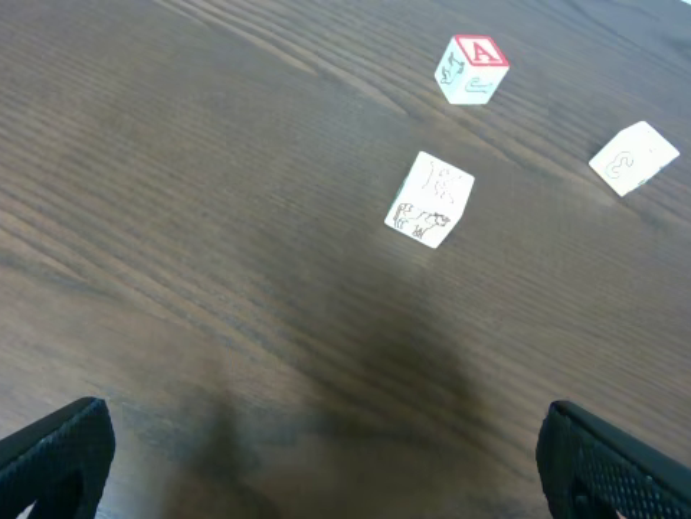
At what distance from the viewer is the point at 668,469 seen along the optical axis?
68 millimetres

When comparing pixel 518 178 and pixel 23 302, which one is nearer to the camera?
pixel 23 302

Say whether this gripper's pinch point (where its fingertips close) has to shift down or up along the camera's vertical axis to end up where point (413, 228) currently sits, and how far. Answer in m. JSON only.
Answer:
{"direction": "up", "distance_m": 0.049}

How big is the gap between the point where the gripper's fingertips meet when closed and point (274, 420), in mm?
92

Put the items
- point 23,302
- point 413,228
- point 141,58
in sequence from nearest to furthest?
point 23,302
point 413,228
point 141,58

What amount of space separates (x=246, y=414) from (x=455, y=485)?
8.7cm

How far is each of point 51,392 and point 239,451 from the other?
7.2cm

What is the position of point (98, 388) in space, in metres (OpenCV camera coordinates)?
(-0.092, 0.048, 0.169)

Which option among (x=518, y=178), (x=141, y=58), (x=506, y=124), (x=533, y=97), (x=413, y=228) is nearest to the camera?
(x=413, y=228)

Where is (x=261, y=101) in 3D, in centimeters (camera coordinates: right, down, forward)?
(-4.8, -9.0, 26.5)

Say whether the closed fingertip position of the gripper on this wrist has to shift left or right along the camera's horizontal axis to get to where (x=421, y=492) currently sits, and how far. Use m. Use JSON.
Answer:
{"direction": "right", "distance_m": 0.035}

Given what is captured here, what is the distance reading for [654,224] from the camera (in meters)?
0.301

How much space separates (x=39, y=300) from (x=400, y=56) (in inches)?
10.37

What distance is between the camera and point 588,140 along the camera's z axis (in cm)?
32.7

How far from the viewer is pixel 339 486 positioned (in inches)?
6.88

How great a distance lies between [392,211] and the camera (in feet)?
0.762

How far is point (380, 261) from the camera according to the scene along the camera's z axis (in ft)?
0.757

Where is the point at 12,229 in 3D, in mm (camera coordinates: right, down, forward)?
(-141, -13, 189)

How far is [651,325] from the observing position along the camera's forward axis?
257mm

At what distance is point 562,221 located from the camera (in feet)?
0.918

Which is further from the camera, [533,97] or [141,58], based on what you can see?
[533,97]

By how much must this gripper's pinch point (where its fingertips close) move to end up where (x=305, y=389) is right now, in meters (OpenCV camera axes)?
(-0.010, 0.019, 0.094)

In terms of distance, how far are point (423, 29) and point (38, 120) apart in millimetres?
263

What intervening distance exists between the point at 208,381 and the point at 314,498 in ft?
0.194

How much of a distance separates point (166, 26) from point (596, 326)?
0.298 m

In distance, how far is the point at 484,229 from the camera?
10.23 inches
